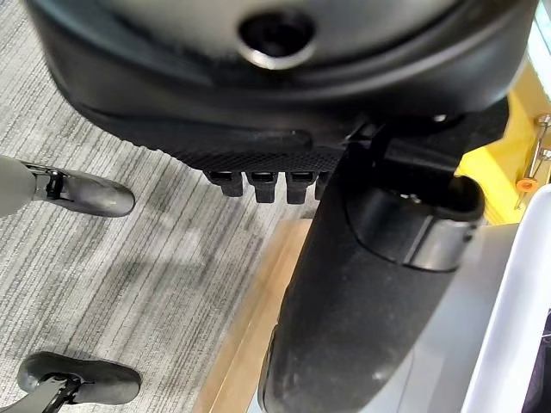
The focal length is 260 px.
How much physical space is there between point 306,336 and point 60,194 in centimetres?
51.9

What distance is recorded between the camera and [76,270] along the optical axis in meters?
0.449

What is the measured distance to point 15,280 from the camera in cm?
41.6

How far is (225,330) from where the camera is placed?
0.552 meters

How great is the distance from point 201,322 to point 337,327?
1.750ft

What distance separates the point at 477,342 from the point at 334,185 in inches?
8.05

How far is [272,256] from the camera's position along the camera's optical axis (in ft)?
1.851

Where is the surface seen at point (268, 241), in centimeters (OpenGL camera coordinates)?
(-4.4, -5.4, -58.6)

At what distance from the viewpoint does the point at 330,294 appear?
0.064m

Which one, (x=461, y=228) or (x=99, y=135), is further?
(x=99, y=135)

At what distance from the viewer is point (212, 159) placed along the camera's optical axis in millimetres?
91

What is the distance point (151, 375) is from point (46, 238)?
0.306 meters

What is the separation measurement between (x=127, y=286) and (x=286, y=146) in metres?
0.527

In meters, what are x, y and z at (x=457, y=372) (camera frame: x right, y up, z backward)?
(0.125, -0.114, -0.191)

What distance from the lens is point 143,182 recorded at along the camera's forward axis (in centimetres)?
48.3

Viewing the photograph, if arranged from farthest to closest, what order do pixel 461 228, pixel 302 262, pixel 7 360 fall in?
pixel 7 360, pixel 302 262, pixel 461 228

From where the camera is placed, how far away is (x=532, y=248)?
0.181 m

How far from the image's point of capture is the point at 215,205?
0.535 meters

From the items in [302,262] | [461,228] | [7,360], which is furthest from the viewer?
[7,360]

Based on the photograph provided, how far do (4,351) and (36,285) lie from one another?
0.113 metres

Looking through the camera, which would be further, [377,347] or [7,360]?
[7,360]

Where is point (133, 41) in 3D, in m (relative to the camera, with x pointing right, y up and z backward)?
(-0.025, 0.029, -0.042)

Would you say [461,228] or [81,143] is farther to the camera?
[81,143]
